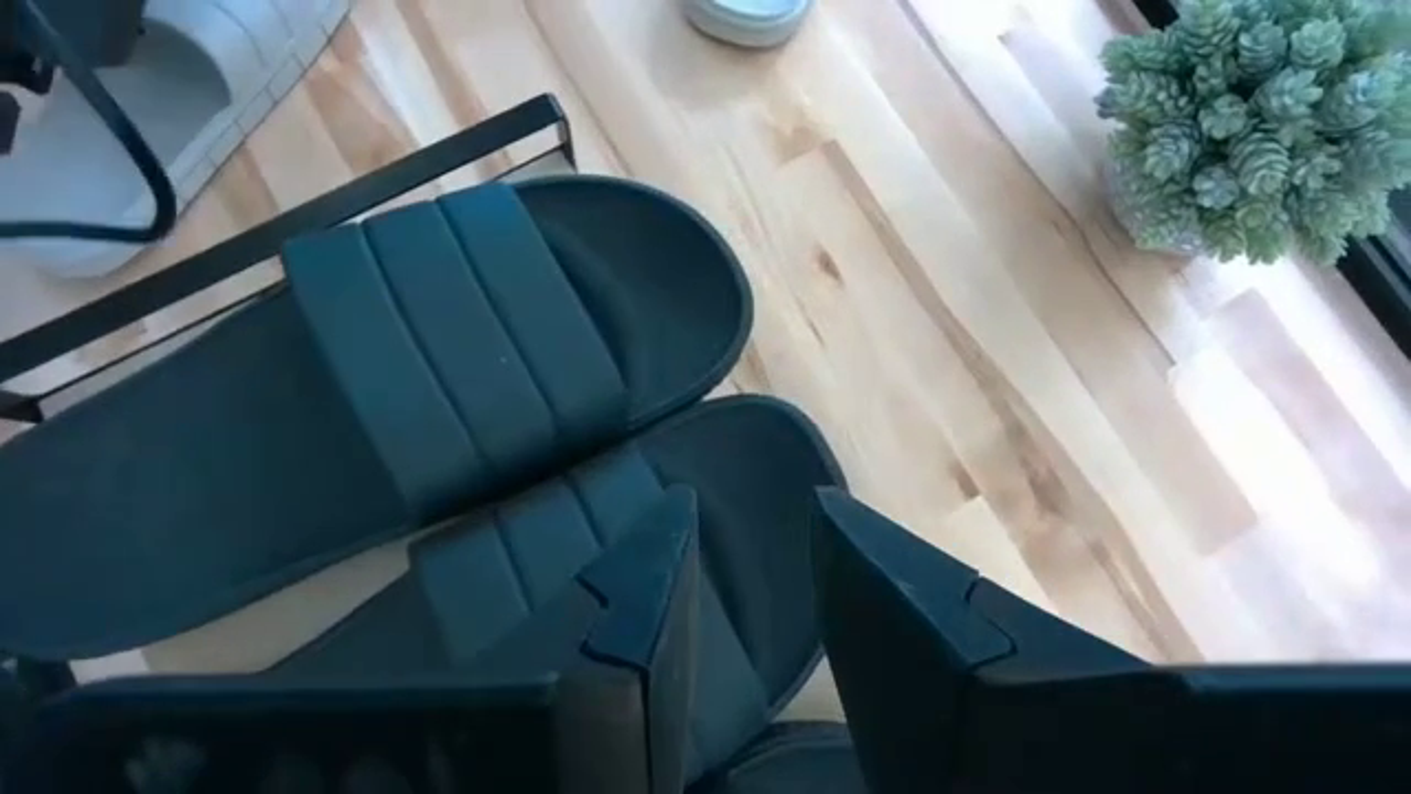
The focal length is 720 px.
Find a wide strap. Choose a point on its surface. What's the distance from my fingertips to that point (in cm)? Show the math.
Where the fingertips would meet: at (768, 515), depth ≈ 10.9 cm
Wide strap: at (472, 367), depth ≈ 18.8 cm
Forward = object depth - fingertip depth = 18.8 - 10.9 = 7.9 cm
Right of the fingertips ≈ -7.0 cm
Down from the fingertips ≈ -2.5 cm
Straight-line distance = √(forward² + right² + down²) = √(7.9² + (-7.0)² + (-2.5)²) = 10.8 cm
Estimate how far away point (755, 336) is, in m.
0.41
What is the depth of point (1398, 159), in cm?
31.4
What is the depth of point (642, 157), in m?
0.43
